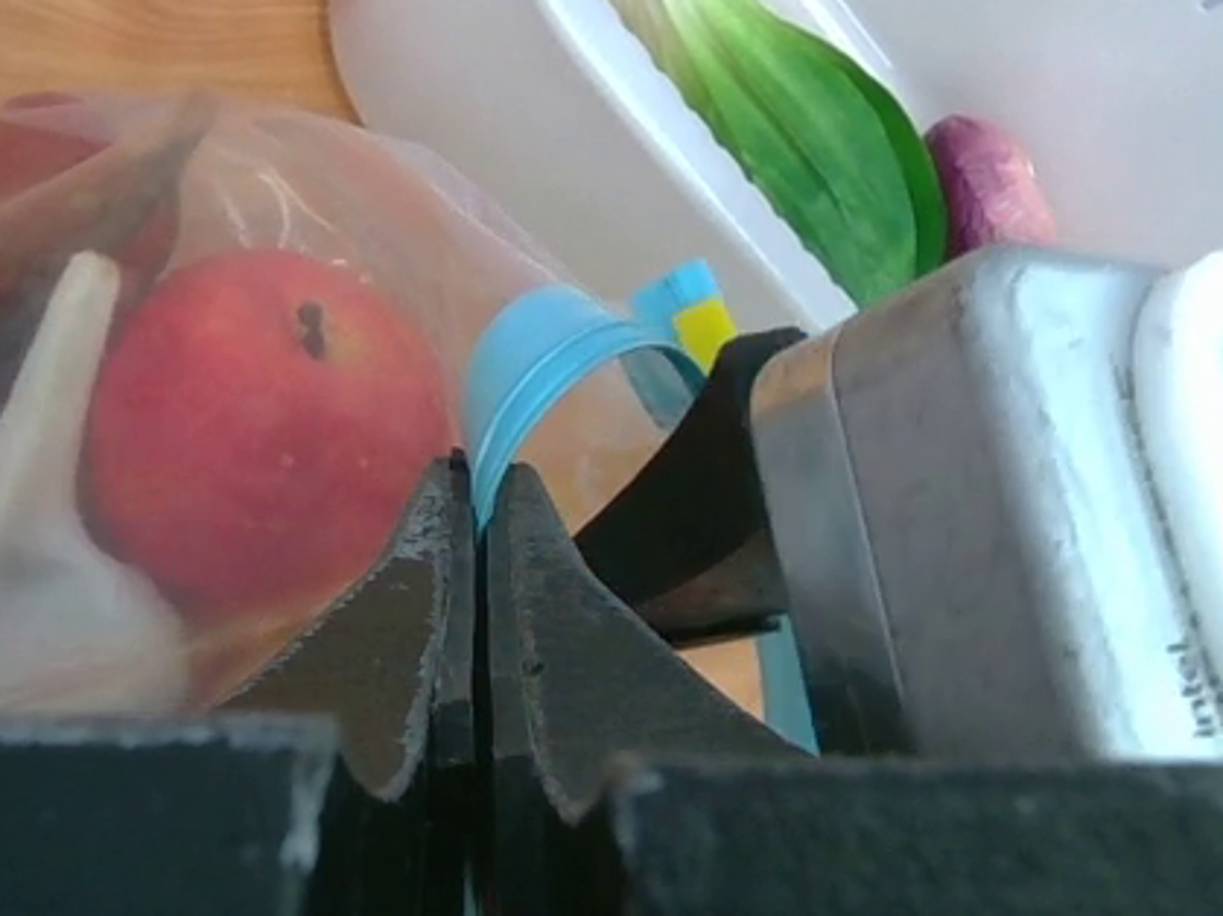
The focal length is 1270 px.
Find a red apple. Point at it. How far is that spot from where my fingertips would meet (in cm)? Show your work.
Where the fingertips would meet: pixel (483, 490), depth ≈ 14.9 cm
Red apple: pixel (269, 430), depth ≈ 24.1 cm
Forward = object depth - fingertip depth = 24.1 - 14.9 = 9.2 cm
Right of the fingertips ≈ -4.2 cm
Down from the fingertips ≈ -0.1 cm
Straight-line distance = √(forward² + right² + down²) = √(9.2² + (-4.2)² + (-0.1)²) = 10.1 cm
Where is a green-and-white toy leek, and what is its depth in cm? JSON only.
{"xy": [804, 118], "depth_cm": 43.8}
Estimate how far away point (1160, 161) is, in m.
0.499
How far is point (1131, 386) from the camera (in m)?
0.076
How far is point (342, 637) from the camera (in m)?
0.093
